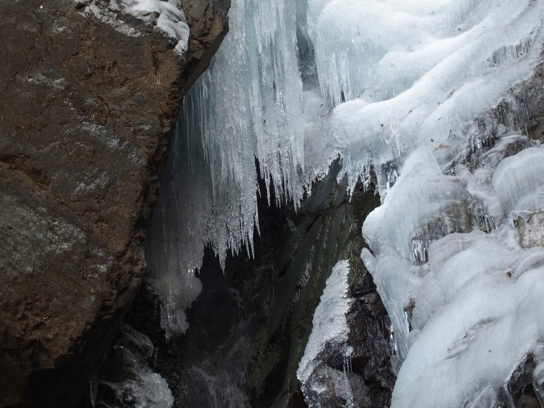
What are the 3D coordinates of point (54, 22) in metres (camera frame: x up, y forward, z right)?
(1.13, 3.39, -1.35)

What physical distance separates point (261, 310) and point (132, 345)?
110cm

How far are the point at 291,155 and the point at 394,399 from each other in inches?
91.3

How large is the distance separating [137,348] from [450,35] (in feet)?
11.6

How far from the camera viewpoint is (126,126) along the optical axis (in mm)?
3430

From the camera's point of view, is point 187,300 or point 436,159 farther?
point 187,300

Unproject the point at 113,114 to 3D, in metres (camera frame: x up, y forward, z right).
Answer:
(0.56, 3.42, -0.99)

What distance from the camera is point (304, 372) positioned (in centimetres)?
350

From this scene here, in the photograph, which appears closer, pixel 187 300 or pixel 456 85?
pixel 456 85

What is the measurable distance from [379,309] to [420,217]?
2.29ft

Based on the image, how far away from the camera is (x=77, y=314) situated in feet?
10.0

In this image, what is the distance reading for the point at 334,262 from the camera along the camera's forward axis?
3872mm

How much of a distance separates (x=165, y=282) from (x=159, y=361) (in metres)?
0.65

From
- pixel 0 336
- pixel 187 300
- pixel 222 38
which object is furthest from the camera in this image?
pixel 187 300

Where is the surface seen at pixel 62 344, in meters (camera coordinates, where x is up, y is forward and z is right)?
(-0.77, 2.99, -1.14)

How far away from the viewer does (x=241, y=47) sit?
176 inches

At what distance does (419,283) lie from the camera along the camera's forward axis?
3.08m

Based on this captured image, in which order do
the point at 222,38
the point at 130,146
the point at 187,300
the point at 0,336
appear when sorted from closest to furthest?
the point at 0,336 → the point at 130,146 → the point at 222,38 → the point at 187,300

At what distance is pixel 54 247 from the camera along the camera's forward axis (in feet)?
10.1

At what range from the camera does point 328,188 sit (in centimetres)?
436

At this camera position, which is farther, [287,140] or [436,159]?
[287,140]

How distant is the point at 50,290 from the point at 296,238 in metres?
2.11

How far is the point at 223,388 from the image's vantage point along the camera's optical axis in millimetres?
4619
